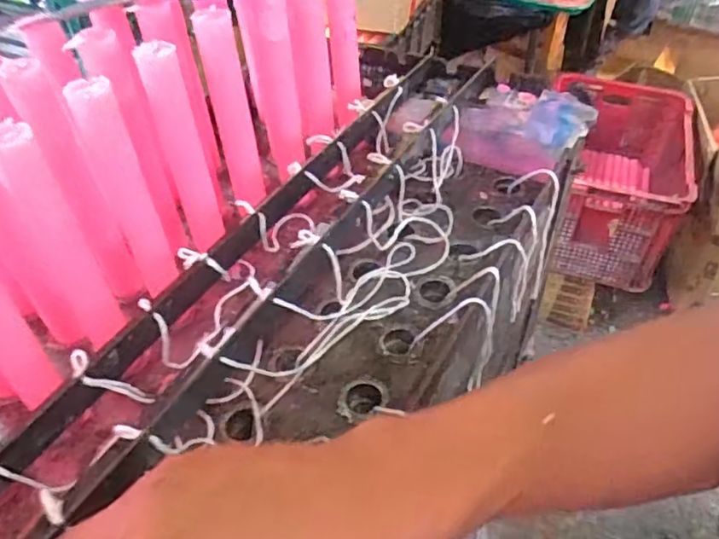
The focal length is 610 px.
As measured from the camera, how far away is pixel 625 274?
1.533 metres

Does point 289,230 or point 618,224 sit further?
point 618,224

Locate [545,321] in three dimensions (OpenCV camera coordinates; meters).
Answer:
(0.544, 0.154, 1.787)

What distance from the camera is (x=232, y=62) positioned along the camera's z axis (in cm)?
40.5

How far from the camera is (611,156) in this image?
71.41 inches

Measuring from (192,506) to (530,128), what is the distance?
16.06 inches

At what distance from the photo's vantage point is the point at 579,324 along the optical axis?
1785 millimetres

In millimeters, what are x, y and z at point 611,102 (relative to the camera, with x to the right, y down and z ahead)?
(693, -457, 1676)

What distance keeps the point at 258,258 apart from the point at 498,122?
0.770 ft

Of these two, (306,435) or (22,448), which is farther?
(306,435)

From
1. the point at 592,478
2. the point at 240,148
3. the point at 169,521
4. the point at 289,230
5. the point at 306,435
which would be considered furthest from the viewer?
the point at 289,230

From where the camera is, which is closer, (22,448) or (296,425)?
(22,448)

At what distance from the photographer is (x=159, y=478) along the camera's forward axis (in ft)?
0.724

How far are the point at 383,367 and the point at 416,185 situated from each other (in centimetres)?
20.1

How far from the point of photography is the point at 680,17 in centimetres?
244.2

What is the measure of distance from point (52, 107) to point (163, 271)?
12.0cm

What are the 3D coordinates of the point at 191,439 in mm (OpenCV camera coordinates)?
(-100, 101, 364)

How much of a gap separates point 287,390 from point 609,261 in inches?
52.21

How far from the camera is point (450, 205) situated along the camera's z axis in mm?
518

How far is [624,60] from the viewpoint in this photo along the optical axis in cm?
256.6

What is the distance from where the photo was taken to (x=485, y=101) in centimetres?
54.8

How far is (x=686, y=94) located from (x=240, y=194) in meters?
1.605

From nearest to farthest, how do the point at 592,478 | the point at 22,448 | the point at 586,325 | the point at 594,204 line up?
the point at 592,478
the point at 22,448
the point at 594,204
the point at 586,325
